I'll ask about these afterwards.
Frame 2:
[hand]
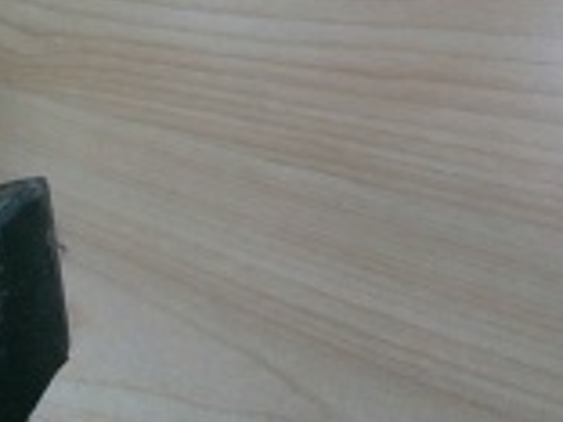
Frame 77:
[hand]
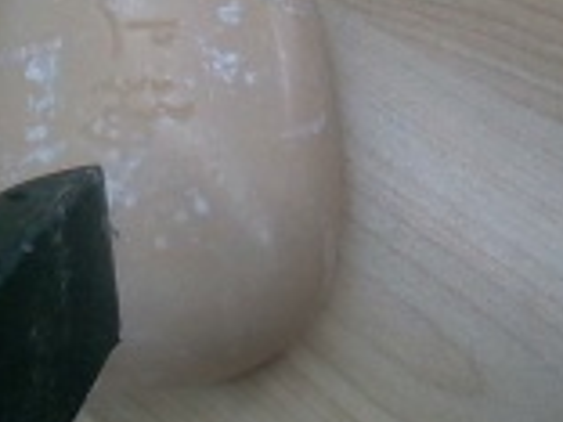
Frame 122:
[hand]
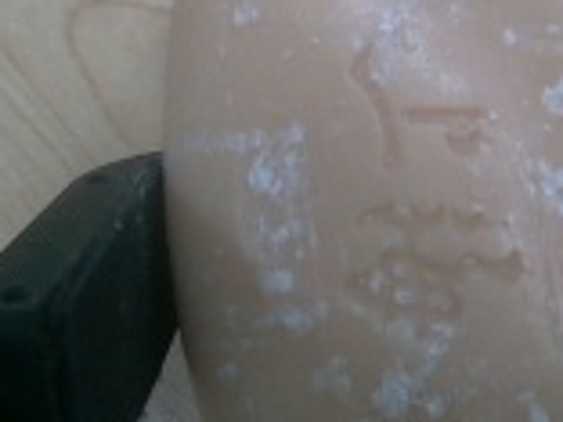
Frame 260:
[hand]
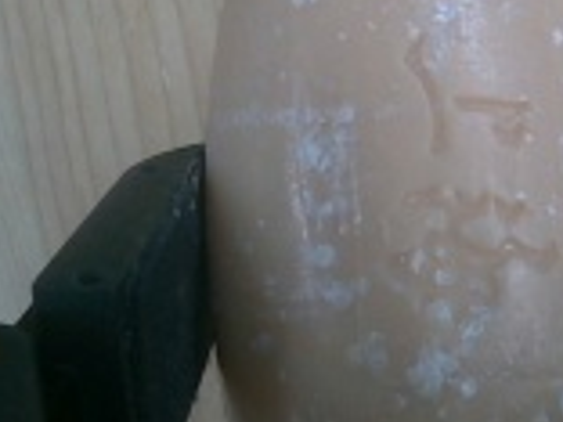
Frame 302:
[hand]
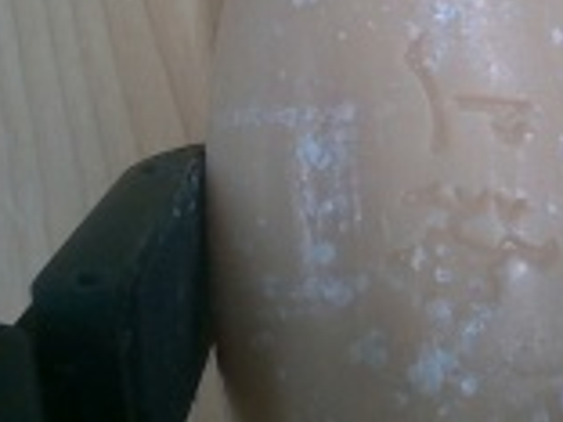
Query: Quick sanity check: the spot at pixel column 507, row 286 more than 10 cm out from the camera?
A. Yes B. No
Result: B. No
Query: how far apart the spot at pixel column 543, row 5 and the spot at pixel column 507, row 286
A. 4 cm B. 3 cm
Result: B. 3 cm
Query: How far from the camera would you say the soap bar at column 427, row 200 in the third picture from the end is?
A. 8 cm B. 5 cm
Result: A. 8 cm
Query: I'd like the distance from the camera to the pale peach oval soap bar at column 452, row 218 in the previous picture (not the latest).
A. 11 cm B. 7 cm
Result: B. 7 cm
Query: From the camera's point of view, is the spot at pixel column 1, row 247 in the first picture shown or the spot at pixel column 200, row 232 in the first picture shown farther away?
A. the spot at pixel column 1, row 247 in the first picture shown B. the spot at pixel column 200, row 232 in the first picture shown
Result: B. the spot at pixel column 200, row 232 in the first picture shown
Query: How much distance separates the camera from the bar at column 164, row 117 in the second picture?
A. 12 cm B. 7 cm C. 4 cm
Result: A. 12 cm
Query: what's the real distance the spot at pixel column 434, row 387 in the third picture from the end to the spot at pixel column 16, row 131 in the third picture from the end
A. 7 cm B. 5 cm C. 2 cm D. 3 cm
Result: A. 7 cm
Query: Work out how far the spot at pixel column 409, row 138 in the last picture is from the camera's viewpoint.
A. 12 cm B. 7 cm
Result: B. 7 cm
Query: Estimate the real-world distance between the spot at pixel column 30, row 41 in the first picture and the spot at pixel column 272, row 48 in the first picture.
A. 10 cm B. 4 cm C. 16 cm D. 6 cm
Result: D. 6 cm
